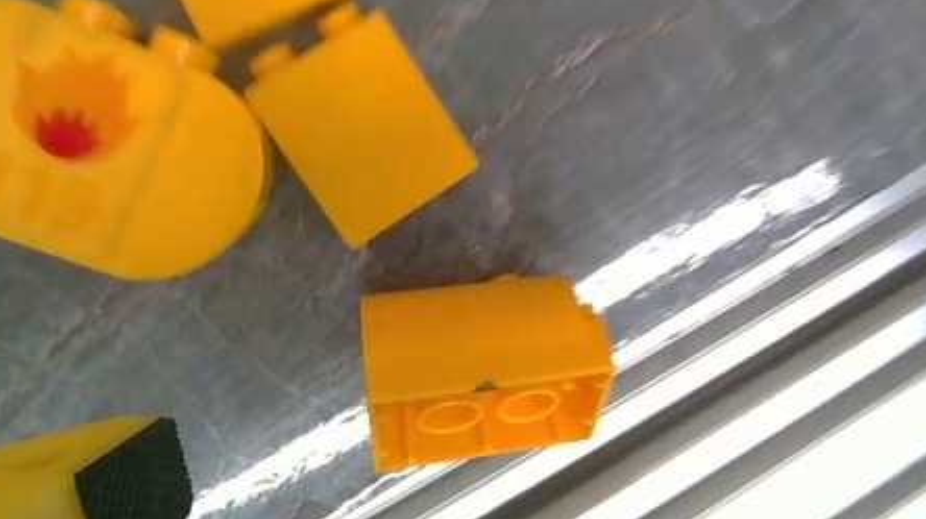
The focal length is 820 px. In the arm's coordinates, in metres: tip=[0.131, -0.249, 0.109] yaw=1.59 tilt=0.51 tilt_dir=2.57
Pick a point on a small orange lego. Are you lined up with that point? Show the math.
Small orange lego: at (495, 365)
Where the gripper would land: (475, 324)
Gap right in the picture ≈ 0.003 m
Gap up in the picture ≈ -0.007 m
Picture right, in the arm's axes = (cos(yaw), sin(yaw)) = (cos(1.59), sin(1.59)) = (-0.019, 1.000)
Picture up, in the arm's axes = (-sin(yaw), cos(yaw)) = (-1.000, -0.019)
Move = gap right × picture right + gap up × picture up = 0.003 × (-0.019, 1.000) + (-0.007) × (-1.000, -0.019) = (0.007, 0.003) m
New position = tip + move = (0.131, -0.249) + (0.007, 0.003) = (0.138, -0.246) m
Length of the move = √(0.007² + 0.003²) = 0.008 m
Lined up (within 0.02 m)? 0.008 < 0.02, so yes
